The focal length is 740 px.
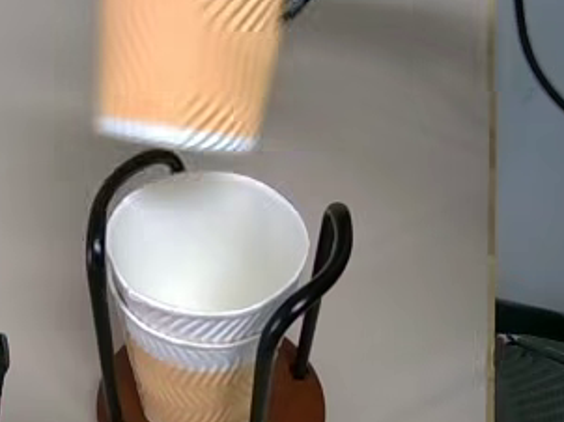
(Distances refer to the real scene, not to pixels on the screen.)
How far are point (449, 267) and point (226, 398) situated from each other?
17.9cm

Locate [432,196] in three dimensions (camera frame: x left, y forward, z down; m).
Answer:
(-0.086, 0.451, -0.007)

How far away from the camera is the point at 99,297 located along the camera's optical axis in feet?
0.828

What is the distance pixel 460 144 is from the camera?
486 mm

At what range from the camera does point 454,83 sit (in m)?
0.533

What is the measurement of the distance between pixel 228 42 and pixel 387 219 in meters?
0.225

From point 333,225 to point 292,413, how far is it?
11.2 cm

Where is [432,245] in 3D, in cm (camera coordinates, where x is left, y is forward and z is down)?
(-8.1, 42.2, 2.0)

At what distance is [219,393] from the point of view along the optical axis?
269mm

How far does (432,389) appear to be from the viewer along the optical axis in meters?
0.354

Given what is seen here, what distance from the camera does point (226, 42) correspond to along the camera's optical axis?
229 millimetres

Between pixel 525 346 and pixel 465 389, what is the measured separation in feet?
0.877

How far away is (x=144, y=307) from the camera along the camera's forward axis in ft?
0.792

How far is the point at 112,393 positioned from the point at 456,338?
178 millimetres

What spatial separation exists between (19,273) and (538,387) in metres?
0.329

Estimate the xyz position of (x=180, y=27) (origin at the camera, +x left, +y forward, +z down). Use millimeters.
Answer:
(31, 225, -54)

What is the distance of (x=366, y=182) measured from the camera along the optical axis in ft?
1.494

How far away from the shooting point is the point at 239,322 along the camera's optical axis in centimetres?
23.9
